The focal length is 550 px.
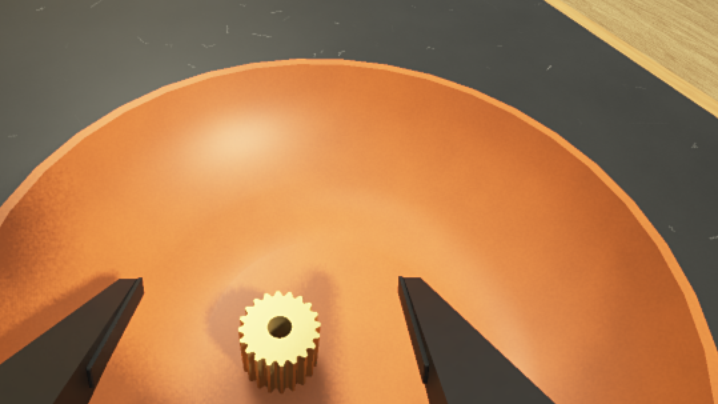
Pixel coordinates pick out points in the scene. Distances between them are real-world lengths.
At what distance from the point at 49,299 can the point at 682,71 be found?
164.2 cm

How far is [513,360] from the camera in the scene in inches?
6.29

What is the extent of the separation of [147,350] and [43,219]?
4.5cm

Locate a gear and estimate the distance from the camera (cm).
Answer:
[279,354], 13.7 cm

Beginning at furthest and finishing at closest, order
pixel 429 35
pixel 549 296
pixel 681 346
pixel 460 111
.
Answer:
pixel 429 35, pixel 460 111, pixel 549 296, pixel 681 346

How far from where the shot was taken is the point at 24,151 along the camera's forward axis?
0.20m

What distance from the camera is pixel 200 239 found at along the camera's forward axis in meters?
0.17

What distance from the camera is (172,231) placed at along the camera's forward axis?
170 mm

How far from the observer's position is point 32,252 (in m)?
0.14

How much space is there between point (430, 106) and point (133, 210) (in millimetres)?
102

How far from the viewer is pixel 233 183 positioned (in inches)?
7.23

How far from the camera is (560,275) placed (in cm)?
16.7

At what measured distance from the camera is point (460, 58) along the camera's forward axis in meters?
0.27

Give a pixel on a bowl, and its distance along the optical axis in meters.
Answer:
(337, 236), 0.184 meters

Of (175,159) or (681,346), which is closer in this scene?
(681,346)

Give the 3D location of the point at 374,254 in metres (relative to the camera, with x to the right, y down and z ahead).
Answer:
(0.005, 0.017, 0.181)

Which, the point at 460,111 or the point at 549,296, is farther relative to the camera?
the point at 460,111

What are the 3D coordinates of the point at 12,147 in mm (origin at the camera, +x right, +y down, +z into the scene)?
(-129, -20, 200)

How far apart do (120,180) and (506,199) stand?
12.1 centimetres
